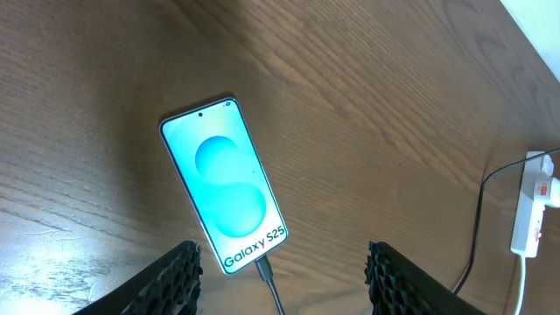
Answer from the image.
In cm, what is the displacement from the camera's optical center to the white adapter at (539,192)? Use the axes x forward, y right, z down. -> (53.2, 48.6, 6.4)
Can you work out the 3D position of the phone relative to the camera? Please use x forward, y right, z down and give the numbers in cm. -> (23.6, -6.4, -2.0)
